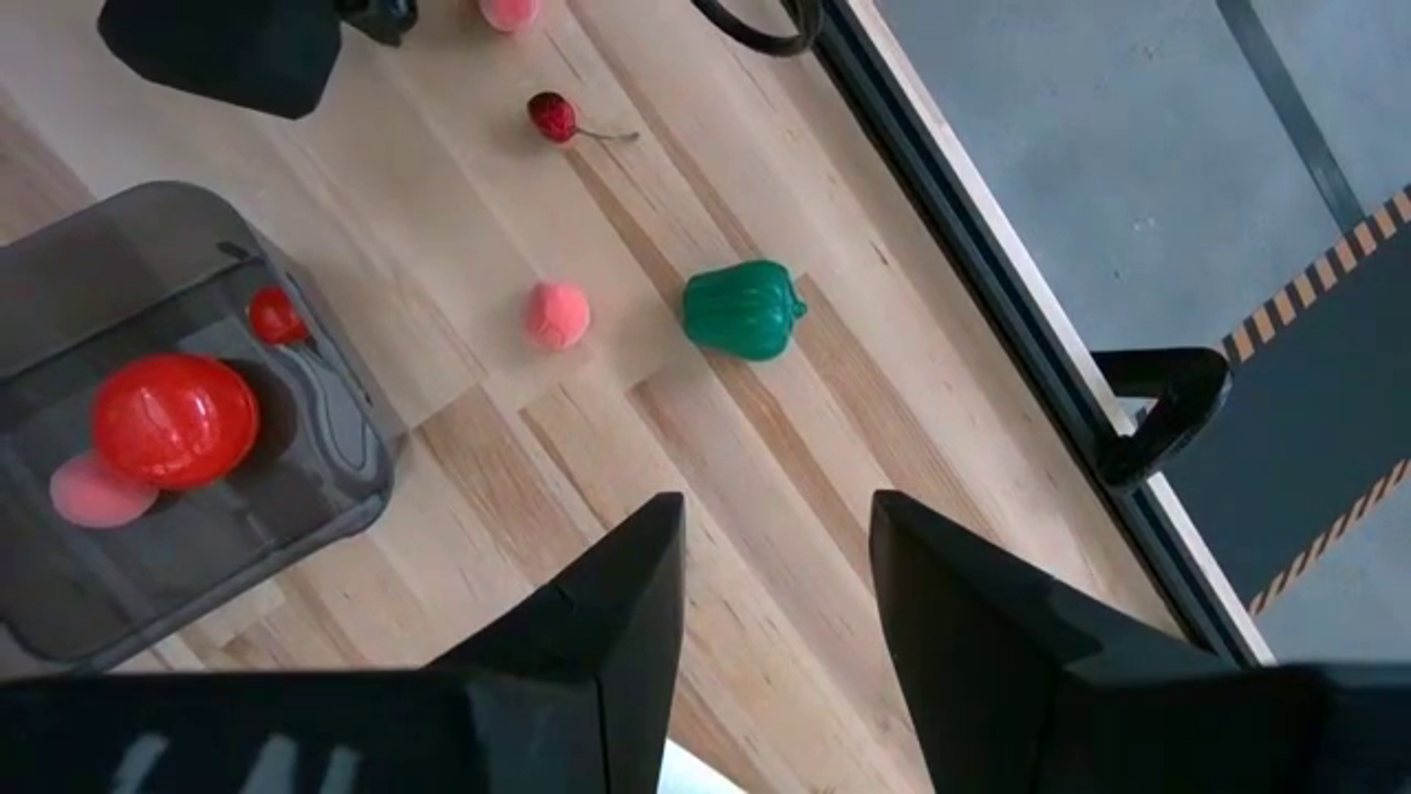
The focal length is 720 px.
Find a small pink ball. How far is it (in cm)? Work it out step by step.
Pixel: (100, 499)
Endpoints: (82, 526), (112, 473)
Size in the image = √((112 - 82)² + (526 - 473)²) = 61 px
Physical size ≈ 2.5 cm
Depth = focal length · physical size / size in the image = 720 · 2.5 / 61 = 29.5 cm
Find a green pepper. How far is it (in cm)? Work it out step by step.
Pixel: (741, 312)
Endpoints: (684, 310), (805, 310)
Size in the image = 805 - 684 = 121 px
Physical size ≈ 5.7 cm
Depth = focal length · physical size / size in the image = 720 · 5.7 / 121 = 33.9 cm
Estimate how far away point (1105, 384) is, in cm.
39.9
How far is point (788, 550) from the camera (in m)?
0.374
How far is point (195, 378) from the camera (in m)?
0.280
